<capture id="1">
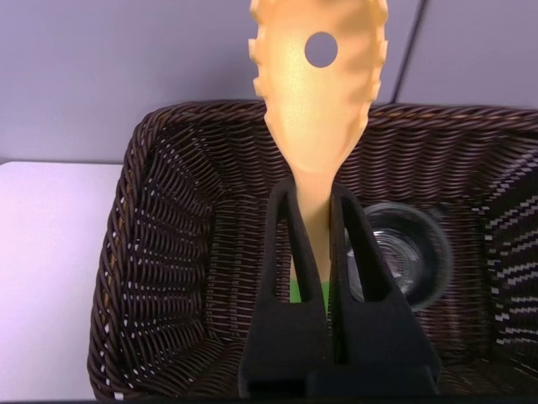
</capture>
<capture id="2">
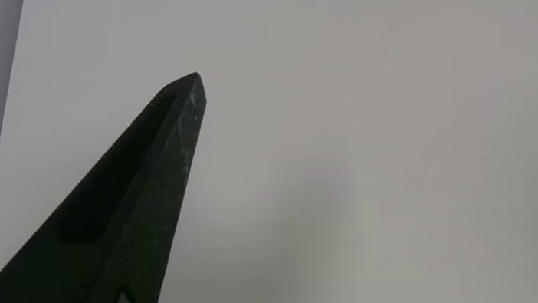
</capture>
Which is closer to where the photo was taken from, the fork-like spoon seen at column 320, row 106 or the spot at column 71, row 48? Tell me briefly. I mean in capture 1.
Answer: The fork-like spoon seen at column 320, row 106 is the nearer one.
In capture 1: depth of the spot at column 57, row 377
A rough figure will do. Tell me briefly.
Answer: Maybe 0.31 m.
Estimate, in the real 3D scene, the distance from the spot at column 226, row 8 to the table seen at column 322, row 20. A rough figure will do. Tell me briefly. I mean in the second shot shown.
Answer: 0.07 m or so.
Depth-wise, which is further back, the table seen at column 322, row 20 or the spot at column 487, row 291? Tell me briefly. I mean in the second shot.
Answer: The table seen at column 322, row 20, by depth.
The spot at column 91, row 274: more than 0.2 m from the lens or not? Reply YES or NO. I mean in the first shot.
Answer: YES.
